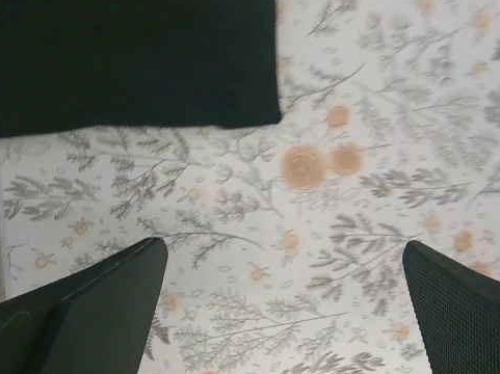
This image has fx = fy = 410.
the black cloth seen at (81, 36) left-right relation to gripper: left
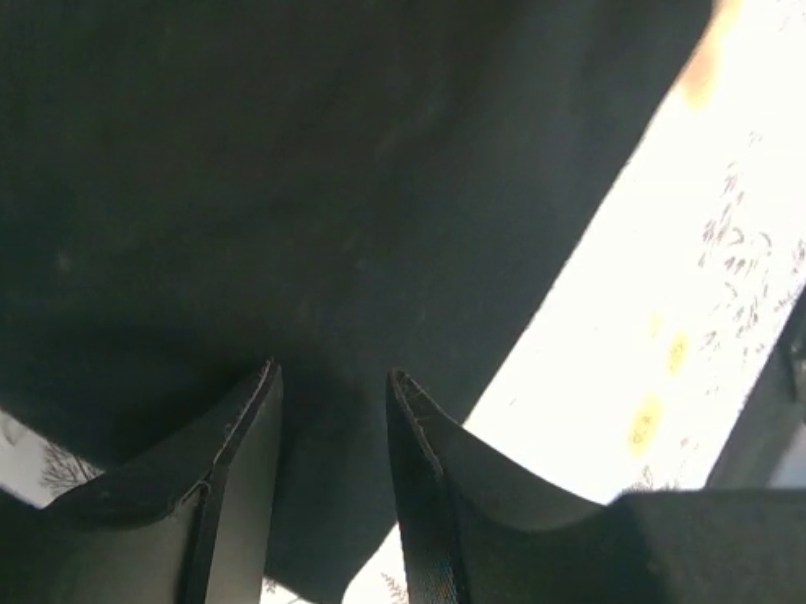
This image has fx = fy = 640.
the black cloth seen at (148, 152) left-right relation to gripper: left
